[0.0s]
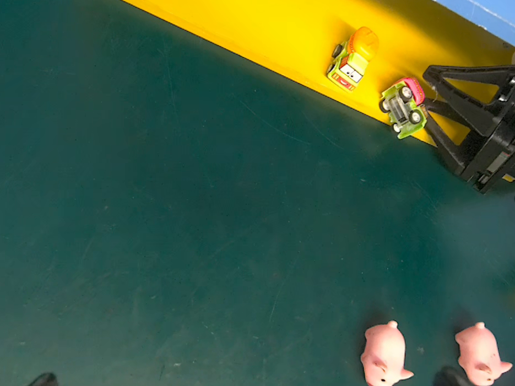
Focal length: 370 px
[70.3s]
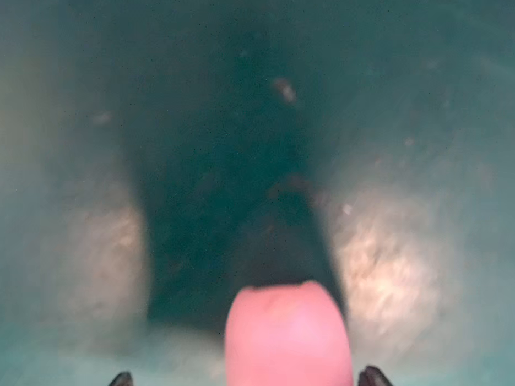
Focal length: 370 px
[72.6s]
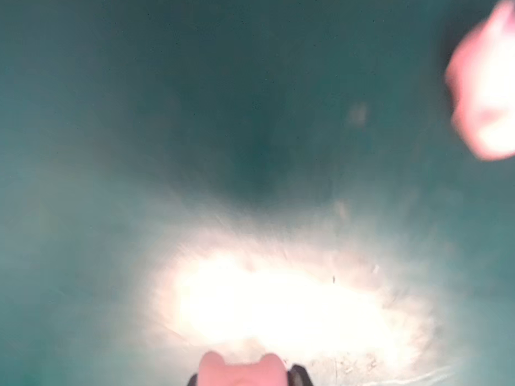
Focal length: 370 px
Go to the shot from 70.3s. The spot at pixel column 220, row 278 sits 10.2 centimetres from the camera.
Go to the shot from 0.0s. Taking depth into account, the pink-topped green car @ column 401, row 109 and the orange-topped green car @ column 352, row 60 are 6.8 centimetres apart.
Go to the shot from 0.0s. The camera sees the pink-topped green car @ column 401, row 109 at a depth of 35.0 centimetres.
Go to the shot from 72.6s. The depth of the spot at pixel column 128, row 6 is 16.1 centimetres.
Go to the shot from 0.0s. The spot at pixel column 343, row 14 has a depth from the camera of 37.4 centimetres.
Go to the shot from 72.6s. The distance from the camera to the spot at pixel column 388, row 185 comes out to 17.6 centimetres.
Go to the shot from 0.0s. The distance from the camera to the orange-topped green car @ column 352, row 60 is 32.6 centimetres.
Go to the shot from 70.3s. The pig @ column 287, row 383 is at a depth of 8.8 centimetres.
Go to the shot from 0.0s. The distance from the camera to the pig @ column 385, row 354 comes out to 29.8 centimetres.
